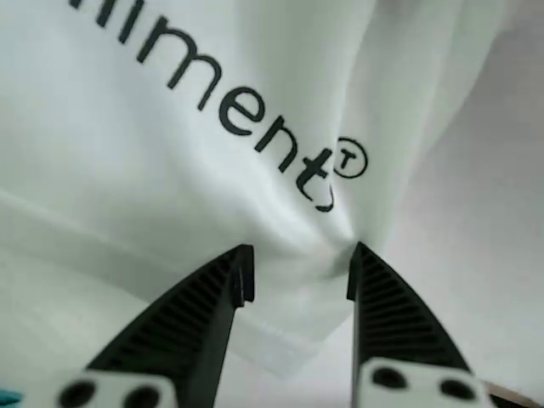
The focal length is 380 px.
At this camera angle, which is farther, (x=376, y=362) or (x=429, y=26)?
(x=429, y=26)

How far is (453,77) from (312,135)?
47 millimetres

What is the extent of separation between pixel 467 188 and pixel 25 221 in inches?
6.06

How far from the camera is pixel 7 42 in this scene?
0.377 ft

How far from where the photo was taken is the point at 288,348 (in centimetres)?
16.7

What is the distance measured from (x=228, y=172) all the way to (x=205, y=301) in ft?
0.155

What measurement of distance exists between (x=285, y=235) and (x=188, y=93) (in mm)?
63

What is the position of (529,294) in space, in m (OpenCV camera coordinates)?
(0.105, 0.037, 0.157)

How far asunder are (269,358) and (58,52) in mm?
141

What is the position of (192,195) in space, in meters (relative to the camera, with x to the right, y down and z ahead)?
(-0.030, -0.003, 0.144)

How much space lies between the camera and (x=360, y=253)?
0.144 meters

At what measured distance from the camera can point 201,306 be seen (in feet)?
0.379

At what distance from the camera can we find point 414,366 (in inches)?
3.44

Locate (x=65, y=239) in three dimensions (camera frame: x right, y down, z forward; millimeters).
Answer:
(-74, 12, 138)

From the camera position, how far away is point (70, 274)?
0.474 feet

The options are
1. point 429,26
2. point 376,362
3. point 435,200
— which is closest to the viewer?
point 376,362

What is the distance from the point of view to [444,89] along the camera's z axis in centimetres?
11.9

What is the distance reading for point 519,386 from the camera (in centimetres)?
18.3

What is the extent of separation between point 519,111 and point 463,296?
0.075 meters

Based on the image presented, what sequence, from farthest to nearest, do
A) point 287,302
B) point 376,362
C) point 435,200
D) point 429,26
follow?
point 287,302, point 435,200, point 429,26, point 376,362

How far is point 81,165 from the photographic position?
13.5 centimetres

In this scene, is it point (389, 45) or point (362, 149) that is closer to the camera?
point (389, 45)

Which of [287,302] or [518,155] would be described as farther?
[287,302]
